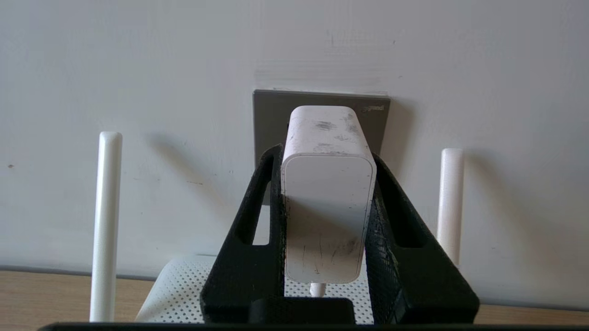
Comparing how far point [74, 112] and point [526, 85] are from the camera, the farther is point [74, 112].
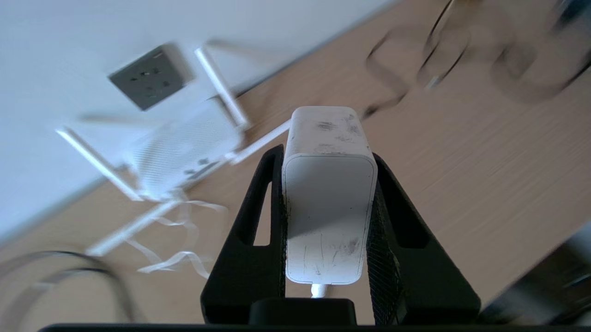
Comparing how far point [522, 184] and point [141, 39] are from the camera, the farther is point [522, 184].
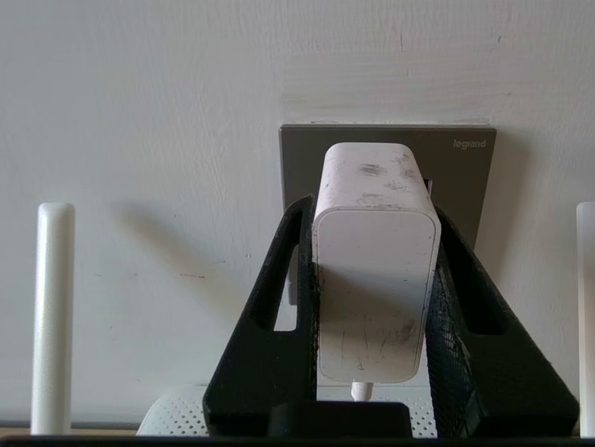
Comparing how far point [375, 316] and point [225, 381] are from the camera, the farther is point [375, 316].
